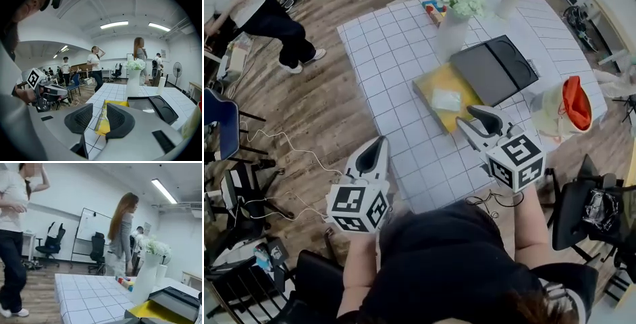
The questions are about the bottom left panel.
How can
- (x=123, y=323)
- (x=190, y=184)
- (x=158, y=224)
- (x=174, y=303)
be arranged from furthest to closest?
(x=158, y=224)
(x=190, y=184)
(x=174, y=303)
(x=123, y=323)

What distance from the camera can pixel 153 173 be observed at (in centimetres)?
282.1

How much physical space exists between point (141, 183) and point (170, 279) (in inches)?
150.16

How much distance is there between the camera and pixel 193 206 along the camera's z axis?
267.5cm

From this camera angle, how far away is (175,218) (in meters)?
3.832

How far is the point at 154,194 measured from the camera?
12.462ft

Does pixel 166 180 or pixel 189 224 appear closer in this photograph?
pixel 166 180

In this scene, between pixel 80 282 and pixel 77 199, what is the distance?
10.261 feet

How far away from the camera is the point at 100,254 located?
310.3 cm

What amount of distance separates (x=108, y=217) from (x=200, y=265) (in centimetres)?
355.9

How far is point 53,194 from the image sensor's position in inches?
117.48

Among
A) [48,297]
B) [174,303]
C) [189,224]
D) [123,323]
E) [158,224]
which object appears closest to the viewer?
[123,323]

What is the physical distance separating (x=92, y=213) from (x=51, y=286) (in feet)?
7.576

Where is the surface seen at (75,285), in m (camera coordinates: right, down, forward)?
(-0.130, 0.192, 0.498)

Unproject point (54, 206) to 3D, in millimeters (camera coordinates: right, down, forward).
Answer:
(-1302, -1017, 3040)

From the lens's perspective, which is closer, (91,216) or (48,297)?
(48,297)

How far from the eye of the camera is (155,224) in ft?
14.918

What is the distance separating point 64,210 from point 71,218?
291mm

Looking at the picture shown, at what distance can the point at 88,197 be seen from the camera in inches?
131.53

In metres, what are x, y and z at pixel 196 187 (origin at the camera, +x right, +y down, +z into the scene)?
(2.742, -1.988, 2.373)

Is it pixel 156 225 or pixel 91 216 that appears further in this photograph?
pixel 156 225

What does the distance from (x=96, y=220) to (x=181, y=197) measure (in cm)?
321.5

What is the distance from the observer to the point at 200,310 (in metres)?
0.329
